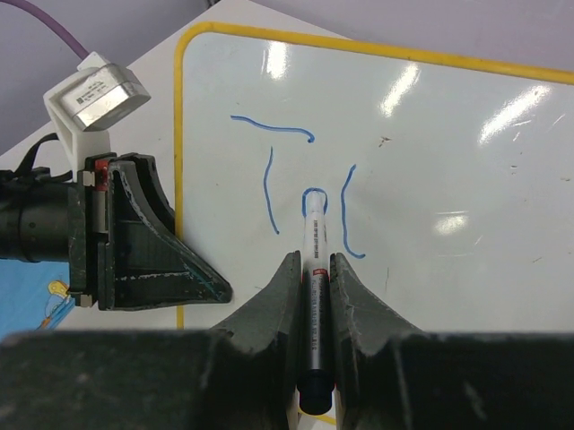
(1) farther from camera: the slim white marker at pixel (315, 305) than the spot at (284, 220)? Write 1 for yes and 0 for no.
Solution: 0
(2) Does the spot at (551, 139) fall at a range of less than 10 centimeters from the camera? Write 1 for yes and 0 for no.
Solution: 0
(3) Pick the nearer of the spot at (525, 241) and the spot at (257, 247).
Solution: spot at (525, 241)
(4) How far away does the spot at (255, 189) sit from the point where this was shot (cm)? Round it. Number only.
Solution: 26
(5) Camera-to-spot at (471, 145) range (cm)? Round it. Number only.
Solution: 22
